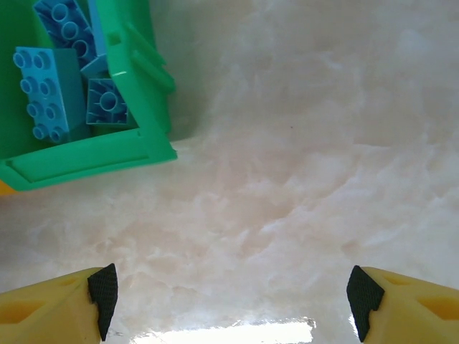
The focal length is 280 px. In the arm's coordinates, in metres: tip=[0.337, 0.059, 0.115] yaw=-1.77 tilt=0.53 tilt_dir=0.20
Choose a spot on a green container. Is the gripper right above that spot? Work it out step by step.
Green container: at (32, 164)
Where the gripper would land: (263, 229)
Offset right in the image ≈ -0.145 m
Offset up in the image ≈ 0.044 m
Image right, in the arm's axes = (cos(yaw), sin(yaw)) = (cos(-1.77), sin(-1.77)) = (-0.198, -0.980)
Image up, in the arm's axes = (-sin(yaw), cos(yaw)) = (0.980, -0.198)
Move = offset right × image right + offset up × image up = -0.145 × (-0.198, -0.980) + 0.044 × (0.980, -0.198) = (0.072, 0.133) m
Target = tip + move = (0.337, 0.059) + (0.072, 0.133) = (0.409, 0.192) m
Distance to move = √(0.072² + 0.133²) = 0.151 m
Lined up (within 0.02 m)? 0.151 ≥ 0.02, so no
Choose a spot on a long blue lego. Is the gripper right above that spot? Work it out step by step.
Long blue lego: at (51, 84)
Where the gripper would land: (263, 229)
Offset right in the image ≈ -0.131 m
Offset up in the image ≈ 0.097 m
Image right, in the arm's axes = (cos(yaw), sin(yaw)) = (cos(-1.77), sin(-1.77)) = (-0.198, -0.980)
Image up, in the arm's axes = (-sin(yaw), cos(yaw)) = (0.980, -0.198)
Move = offset right × image right + offset up × image up = -0.131 × (-0.198, -0.980) + 0.097 × (0.980, -0.198) = (0.121, 0.109) m
Target = tip + move = (0.337, 0.059) + (0.121, 0.109) = (0.458, 0.168) m
Distance to move = √(0.121² + 0.109²) = 0.163 m
Lined up (within 0.02 m)? 0.163 ≥ 0.02, so no
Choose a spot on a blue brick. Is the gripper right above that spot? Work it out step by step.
Blue brick: at (62, 18)
Where the gripper would land: (263, 229)
Offset right in the image ≈ -0.142 m
Offset up in the image ≈ 0.152 m
Image right, in the arm's axes = (cos(yaw), sin(yaw)) = (cos(-1.77), sin(-1.77)) = (-0.198, -0.980)
Image up, in the arm's axes = (-sin(yaw), cos(yaw)) = (0.980, -0.198)
Move = offset right × image right + offset up × image up = -0.142 × (-0.198, -0.980) + 0.152 × (0.980, -0.198) = (0.177, 0.109) m
Target = tip + move = (0.337, 0.059) + (0.177, 0.109) = (0.514, 0.168) m
Distance to move = √(0.177² + 0.109²) = 0.208 m
Lined up (within 0.02 m)? 0.208 ≥ 0.02, so no
